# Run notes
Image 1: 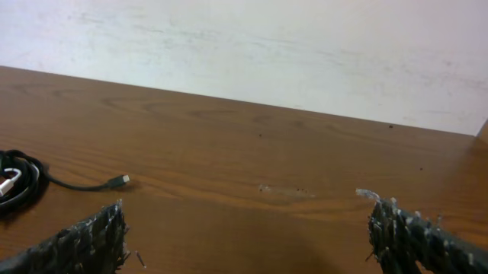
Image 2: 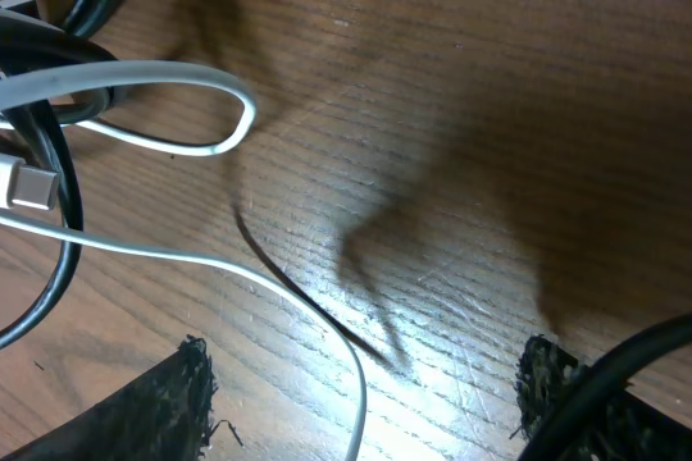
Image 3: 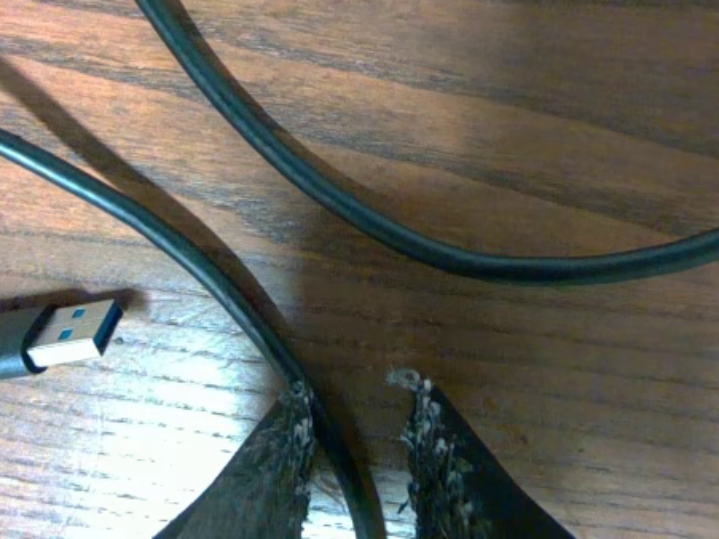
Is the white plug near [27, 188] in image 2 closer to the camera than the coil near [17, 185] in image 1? yes
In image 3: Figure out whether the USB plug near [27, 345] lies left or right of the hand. left
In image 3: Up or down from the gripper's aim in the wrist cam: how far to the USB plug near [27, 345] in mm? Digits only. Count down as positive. -17
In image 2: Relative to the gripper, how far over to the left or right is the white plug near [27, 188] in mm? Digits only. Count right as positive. -80
